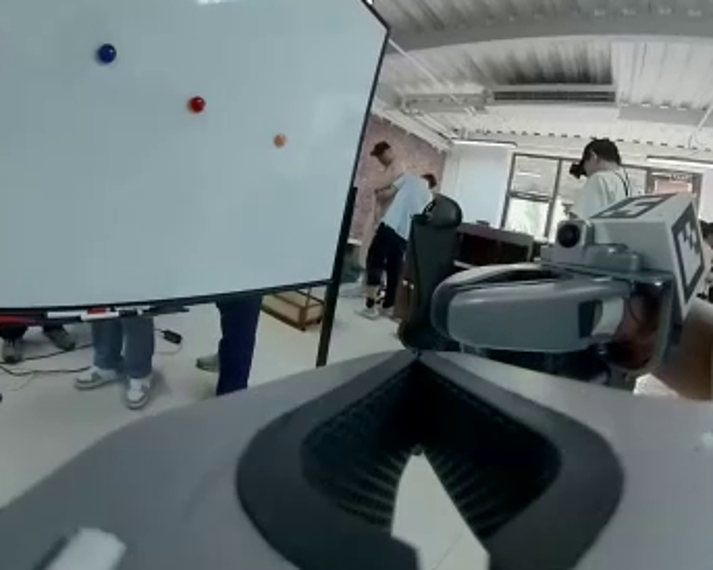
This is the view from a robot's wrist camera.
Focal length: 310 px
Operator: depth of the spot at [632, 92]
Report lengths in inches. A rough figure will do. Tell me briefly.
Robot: Along the camera's viewing axis, the spot at [632, 92] is 92in out.
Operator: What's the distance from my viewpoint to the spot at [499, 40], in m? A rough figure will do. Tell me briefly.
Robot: Measured from the camera, the spot at [499, 40] is 2.02m away.
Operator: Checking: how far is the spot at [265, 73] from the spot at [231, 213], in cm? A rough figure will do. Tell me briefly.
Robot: Taking depth into account, the spot at [265, 73] and the spot at [231, 213] are 33cm apart.
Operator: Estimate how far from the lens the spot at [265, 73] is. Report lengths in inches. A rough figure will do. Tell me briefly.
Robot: The camera sees the spot at [265, 73] at a depth of 24in.
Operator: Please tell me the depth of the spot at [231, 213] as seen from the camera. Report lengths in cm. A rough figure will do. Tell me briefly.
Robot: The z-distance from the camera to the spot at [231, 213] is 69cm.
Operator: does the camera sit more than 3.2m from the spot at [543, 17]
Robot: No
